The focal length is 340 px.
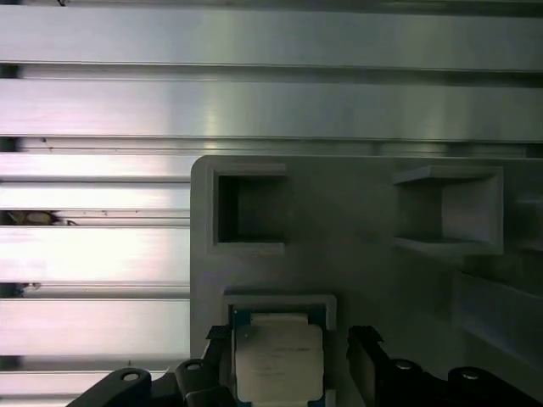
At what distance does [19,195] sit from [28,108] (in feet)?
0.16

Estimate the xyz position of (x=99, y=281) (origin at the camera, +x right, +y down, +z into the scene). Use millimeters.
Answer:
(-94, 41, 182)

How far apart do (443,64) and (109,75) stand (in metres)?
0.18

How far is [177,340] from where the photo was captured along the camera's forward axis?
18.3 cm

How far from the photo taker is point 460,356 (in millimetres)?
181

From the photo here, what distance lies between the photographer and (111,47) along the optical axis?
181mm

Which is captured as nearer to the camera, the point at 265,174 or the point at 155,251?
the point at 265,174

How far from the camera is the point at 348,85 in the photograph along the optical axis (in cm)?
18.5

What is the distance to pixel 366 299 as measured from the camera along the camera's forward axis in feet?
0.59

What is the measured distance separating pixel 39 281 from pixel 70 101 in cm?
10.0

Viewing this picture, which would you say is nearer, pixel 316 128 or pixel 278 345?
pixel 278 345

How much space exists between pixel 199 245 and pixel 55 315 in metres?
0.09

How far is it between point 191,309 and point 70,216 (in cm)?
8.4

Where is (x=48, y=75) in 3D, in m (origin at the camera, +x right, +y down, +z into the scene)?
(-0.122, -0.073, 0.182)

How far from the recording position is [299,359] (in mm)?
164

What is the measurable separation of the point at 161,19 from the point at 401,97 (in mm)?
139

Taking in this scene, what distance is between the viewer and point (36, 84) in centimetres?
18.0

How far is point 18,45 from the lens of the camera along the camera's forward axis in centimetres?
17.9

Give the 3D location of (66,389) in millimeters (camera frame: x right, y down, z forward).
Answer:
(-113, 100, 183)

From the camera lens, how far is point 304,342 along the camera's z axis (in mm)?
164
